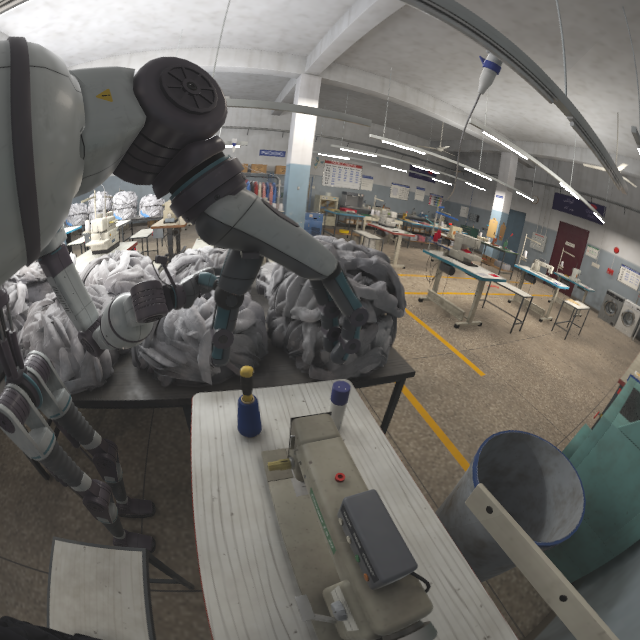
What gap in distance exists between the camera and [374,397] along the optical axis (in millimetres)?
2068

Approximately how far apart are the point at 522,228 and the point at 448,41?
7824 mm

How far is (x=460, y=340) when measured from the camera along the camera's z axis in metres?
3.066

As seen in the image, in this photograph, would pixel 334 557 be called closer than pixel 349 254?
Yes

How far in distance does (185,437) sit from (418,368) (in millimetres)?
2003

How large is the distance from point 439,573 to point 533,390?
2663 mm

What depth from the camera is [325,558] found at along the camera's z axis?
42.9cm

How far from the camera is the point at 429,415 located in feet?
6.305

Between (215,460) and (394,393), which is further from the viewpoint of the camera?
(394,393)

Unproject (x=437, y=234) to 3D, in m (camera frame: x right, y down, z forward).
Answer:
(1.621, -1.180, 3.562)

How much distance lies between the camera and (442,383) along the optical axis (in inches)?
90.23

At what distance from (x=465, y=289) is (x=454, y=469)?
171.81 inches

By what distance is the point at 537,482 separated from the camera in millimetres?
726

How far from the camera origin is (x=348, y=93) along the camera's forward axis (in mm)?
5979

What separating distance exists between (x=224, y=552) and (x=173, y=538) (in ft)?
2.906

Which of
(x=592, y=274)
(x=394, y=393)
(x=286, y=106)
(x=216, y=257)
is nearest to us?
(x=394, y=393)

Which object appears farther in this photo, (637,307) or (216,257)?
(637,307)

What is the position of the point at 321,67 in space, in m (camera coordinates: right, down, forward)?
(0.028, -4.738, 3.831)

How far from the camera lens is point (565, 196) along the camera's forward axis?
6041 millimetres

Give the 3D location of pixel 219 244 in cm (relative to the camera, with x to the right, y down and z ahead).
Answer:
(-7.7, -5.8, 20.2)

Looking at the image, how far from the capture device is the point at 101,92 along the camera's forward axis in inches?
3.43

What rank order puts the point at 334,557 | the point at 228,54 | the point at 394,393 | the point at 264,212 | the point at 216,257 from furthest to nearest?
1. the point at 228,54
2. the point at 216,257
3. the point at 394,393
4. the point at 334,557
5. the point at 264,212

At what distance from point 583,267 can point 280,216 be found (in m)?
9.988
